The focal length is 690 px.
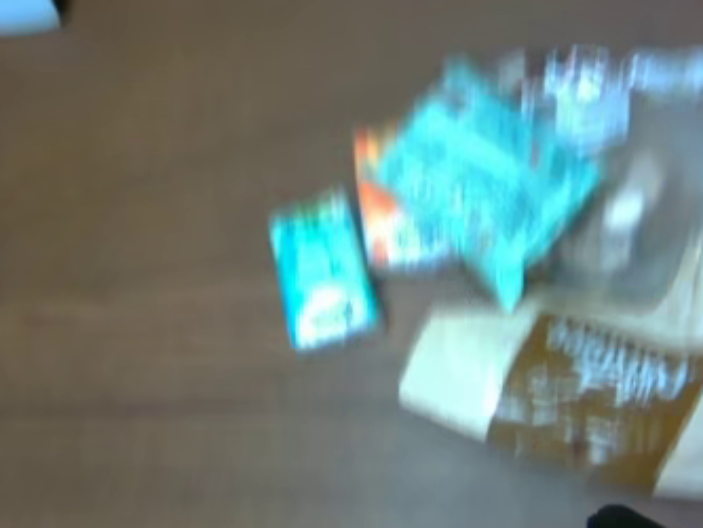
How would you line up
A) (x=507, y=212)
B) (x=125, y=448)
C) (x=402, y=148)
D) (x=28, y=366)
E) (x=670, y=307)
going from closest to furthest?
(x=670, y=307), (x=507, y=212), (x=402, y=148), (x=125, y=448), (x=28, y=366)

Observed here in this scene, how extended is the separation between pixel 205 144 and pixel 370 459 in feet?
0.75

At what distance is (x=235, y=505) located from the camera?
38.4cm

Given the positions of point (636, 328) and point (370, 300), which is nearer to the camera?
point (636, 328)

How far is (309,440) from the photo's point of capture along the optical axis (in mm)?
384

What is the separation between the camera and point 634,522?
0.292ft

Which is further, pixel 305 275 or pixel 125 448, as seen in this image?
pixel 125 448

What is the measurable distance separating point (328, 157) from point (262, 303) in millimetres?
98

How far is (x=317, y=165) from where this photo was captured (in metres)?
0.43

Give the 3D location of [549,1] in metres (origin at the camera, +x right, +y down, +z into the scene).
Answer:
(0.112, -0.151, 0.417)

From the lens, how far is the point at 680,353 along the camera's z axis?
288 millimetres

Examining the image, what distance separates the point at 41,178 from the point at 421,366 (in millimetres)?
328

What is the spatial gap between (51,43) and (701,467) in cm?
50.8

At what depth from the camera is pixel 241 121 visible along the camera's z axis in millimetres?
451

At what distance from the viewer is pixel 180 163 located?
0.46 metres

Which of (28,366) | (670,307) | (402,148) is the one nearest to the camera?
(670,307)

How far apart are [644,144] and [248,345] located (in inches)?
9.13

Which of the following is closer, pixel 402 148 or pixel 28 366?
pixel 402 148

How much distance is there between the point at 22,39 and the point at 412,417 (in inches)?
16.88

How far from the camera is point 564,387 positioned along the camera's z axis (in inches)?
11.60

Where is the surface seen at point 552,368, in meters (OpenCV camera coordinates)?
(0.082, 0.044, 0.298)

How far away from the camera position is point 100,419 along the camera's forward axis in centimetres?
42.1

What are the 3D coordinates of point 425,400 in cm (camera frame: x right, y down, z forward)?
(3.3, 6.2, 31.8)
